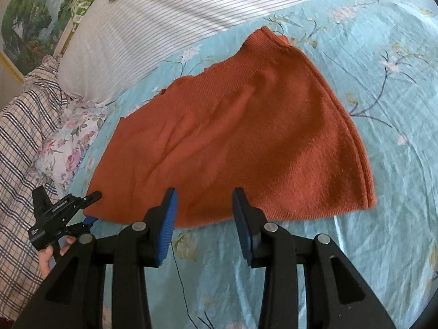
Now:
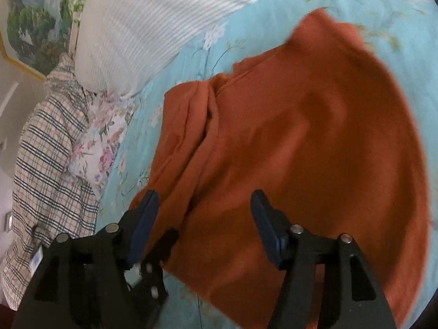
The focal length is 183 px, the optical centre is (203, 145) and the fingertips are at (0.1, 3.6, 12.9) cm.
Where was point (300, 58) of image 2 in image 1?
[251, 56]
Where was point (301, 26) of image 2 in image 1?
[252, 35]
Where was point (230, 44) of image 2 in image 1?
[202, 59]
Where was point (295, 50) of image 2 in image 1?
[247, 51]
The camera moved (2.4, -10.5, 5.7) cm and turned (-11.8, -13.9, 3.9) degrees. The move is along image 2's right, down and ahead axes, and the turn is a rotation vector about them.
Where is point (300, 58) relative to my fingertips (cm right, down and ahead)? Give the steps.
Match in image 1: (251, 56)
Lens distortion: noticeable, but triangulation still works here
Corrected for the turn = (251, 56) rotated by (11.8, 13.9, -3.9) degrees = (305, -16)
Shift in y = -16 - 58 = -74 px
Pixels from centre = -16 - 145 = -161 px
Depth = (focal length · move down - pixels from centre · move ahead) / shift = (183 · (-10.5) - (-161) · 5.7) / (-74) = (-1921.5 - (-917.7)) / (-74) = -1003.8 / (-74) = 13.6 cm
Right of the camera ≈ 8.9 cm
Down from the camera ≈ -8.0 cm
From the fingertips = (right, down, depth) - fingertips = (8.9, -8.0, 13.6) - (0.1, 3.6, 12.9) = (8.8, -11.6, 0.7) cm
Is that point where the fingertips would close? no
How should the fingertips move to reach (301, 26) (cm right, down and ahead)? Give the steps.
Match in image 1: (252, 35)
Lens distortion: noticeable, but triangulation still works here
Corrected for the turn = (252, 35) rotated by (11.8, 13.9, -3.9) degrees = (307, -48)
Shift in y = -48 - 26 = -74 px
Pixels from centre = -48 - 145 = -193 px
Depth = (focal length · move down - pixels from centre · move ahead) / shift = (183 · (-10.5) - (-193) · 5.7) / (-74) = (-1921.5 - (-1100.1)) / (-74) = -821.4 / (-74) = 11.1 cm
Right of the camera ≈ 8.1 cm
Down from the camera ≈ -9.9 cm
From the fingertips = (right, down, depth) - fingertips = (8.1, -9.9, 11.1) - (0.1, 3.6, 12.9) = (8.0, -13.5, -1.8) cm
Is that point where the fingertips would close? no
